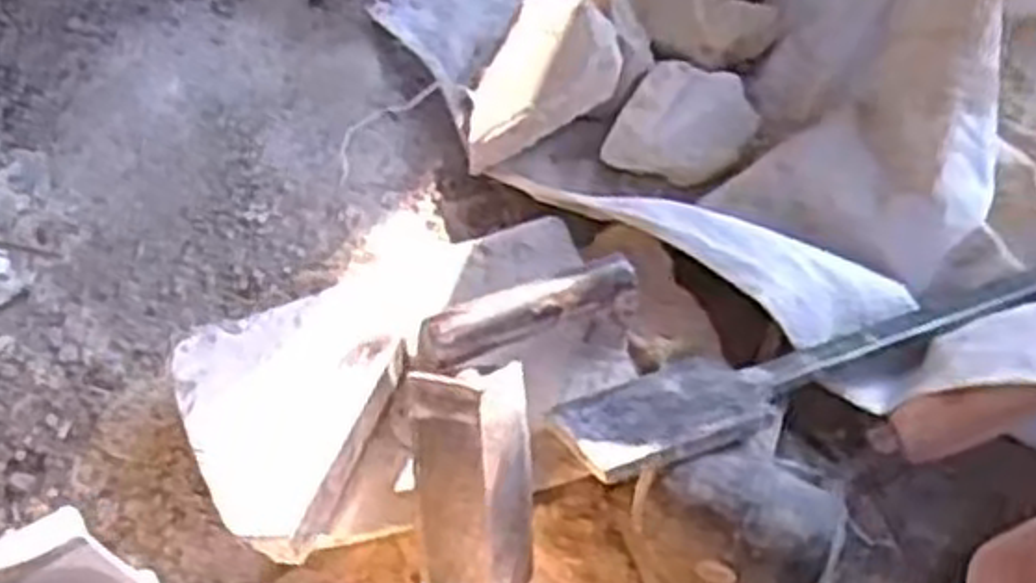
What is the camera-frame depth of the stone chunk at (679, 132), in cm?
72.7
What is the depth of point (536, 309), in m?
0.591
